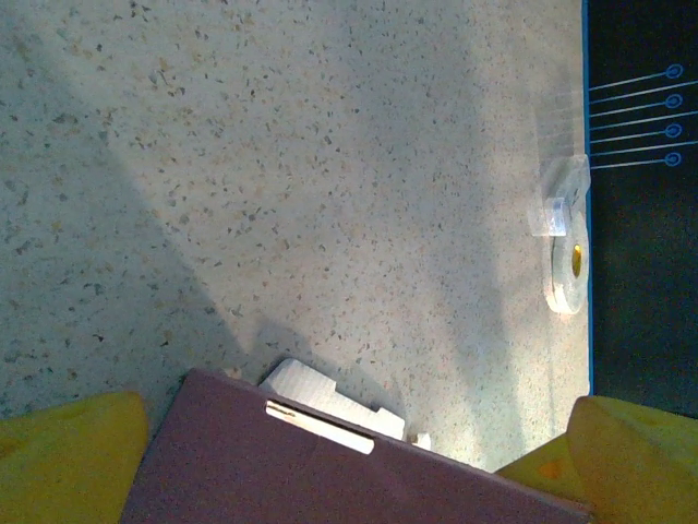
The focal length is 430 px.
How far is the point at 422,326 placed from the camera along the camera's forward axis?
0.27 m

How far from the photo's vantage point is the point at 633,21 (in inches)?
22.07

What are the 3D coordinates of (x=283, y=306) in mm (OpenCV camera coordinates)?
(-29, 20, 186)

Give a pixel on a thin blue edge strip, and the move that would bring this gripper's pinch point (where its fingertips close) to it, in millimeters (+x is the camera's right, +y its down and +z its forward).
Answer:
(586, 66), offset (328, -305, 490)

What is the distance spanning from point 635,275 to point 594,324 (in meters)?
0.10

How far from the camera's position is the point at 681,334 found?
582 mm

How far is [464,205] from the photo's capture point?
31.0cm

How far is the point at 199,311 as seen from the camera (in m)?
0.16

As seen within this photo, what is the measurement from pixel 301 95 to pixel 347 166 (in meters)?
0.04

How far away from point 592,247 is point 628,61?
25.9 centimetres

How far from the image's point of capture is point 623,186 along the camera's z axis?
59.8 cm

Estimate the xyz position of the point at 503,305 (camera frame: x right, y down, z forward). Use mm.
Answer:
(134, 38, 367)

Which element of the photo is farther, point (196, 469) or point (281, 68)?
point (281, 68)

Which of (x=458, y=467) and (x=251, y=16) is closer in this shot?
(x=458, y=467)

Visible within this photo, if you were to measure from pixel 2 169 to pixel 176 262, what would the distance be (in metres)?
0.06

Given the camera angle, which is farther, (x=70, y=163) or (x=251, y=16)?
(x=251, y=16)

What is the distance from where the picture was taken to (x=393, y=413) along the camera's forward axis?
0.821 ft

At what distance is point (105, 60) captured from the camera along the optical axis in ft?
0.43
